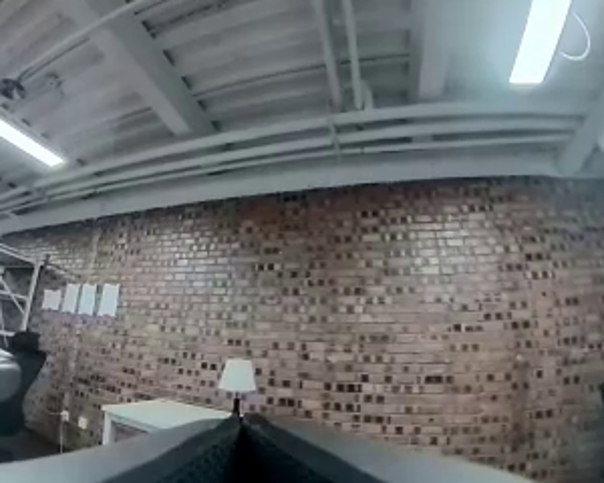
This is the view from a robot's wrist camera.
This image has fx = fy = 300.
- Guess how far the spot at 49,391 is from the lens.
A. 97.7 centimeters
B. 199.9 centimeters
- B
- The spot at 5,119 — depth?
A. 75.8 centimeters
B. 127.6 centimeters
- B
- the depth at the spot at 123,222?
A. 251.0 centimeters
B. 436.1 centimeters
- A
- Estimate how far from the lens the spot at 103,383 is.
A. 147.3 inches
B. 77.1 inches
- B
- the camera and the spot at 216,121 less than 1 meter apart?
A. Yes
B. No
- B
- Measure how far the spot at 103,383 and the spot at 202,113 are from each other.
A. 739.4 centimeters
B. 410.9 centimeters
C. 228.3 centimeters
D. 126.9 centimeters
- C
